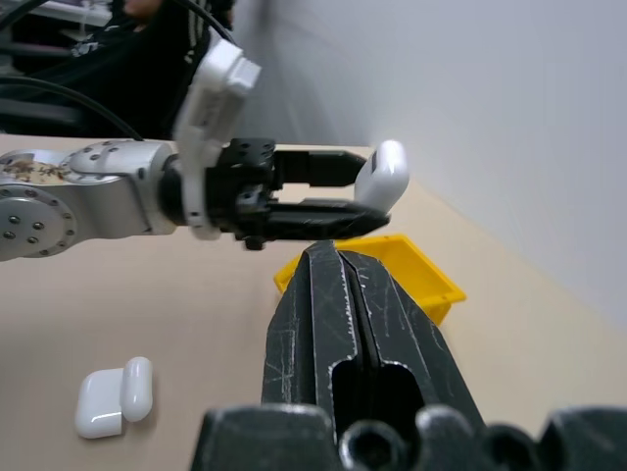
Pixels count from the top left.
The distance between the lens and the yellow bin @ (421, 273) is 0.46 m.
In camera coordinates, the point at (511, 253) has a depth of 0.69 m.
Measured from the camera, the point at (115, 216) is 0.26 m away.
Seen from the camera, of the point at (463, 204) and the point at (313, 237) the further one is the point at (463, 204).
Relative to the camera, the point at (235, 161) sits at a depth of 0.24 m.
